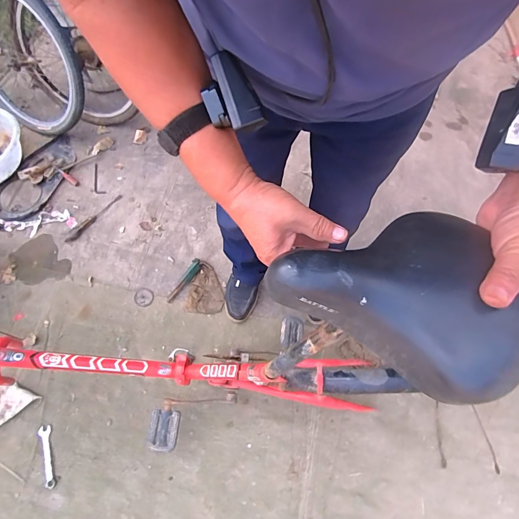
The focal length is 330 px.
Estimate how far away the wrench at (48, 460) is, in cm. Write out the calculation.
Opposite edges: (44, 424), (50, 489)
True size across the line of sight ≈ 17.6 cm
Size in pixels = √((50 − 44)² + (489 − 424)²) = 65 px
Depth = focal length × true size ÷ size in pixels = 330 × 17.6 ÷ 65 = 89.4 cm
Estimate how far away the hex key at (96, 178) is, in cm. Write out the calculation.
Opposite edges: (95, 163), (104, 194)
True size across the line of sight ≈ 12.1 cm
Size in pixels = √((104 − 95)² + (194 − 163)²) = 32 px
Depth = focal length × true size ÷ size in pixels = 330 × 12.1 ÷ 32 = 124.8 cm
